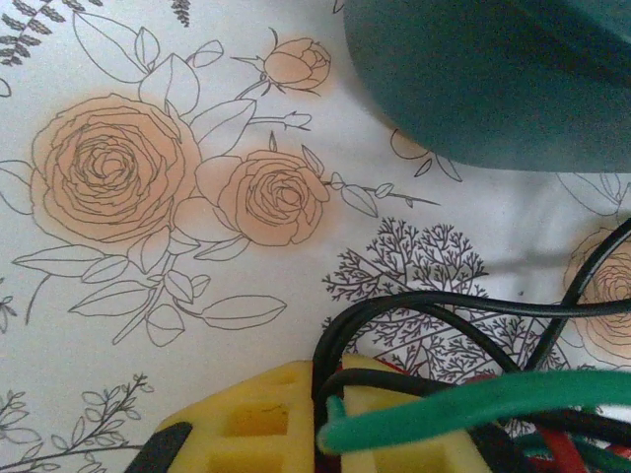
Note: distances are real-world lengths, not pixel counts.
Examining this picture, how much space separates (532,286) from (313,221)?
0.215ft

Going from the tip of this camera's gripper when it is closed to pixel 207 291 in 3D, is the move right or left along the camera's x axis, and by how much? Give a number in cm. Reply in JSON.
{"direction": "left", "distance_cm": 2.9}

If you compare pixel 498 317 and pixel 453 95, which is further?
pixel 498 317

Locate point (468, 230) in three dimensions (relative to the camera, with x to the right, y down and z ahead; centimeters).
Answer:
(4.2, -0.2, 10.8)

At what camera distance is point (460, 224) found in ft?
0.35

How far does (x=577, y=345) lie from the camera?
0.11 meters

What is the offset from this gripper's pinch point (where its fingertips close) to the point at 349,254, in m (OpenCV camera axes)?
(0.006, -0.030, 0.008)

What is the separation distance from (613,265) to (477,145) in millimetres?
64

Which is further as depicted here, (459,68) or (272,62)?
(272,62)

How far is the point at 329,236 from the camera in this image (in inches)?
4.01

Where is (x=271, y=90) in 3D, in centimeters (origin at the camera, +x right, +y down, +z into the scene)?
(-1.3, -4.1, 10.6)

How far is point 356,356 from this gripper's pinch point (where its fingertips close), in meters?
0.009

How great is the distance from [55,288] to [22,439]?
0.109ft

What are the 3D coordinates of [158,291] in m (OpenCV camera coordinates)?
(-0.039, 0.013, 0.093)

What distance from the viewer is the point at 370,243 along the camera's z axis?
103 mm

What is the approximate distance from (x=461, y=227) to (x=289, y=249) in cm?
4.9

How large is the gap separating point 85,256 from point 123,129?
0.03 metres

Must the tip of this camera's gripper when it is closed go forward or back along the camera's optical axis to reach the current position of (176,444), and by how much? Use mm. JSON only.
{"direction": "back", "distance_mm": 36}

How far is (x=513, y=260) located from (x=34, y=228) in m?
0.12

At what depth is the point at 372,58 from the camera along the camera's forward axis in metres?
0.09

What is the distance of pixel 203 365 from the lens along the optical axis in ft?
0.30

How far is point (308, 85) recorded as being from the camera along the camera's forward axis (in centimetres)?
10.8

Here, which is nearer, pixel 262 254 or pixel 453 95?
pixel 453 95

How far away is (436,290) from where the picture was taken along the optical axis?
10.4 cm

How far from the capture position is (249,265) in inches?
3.83
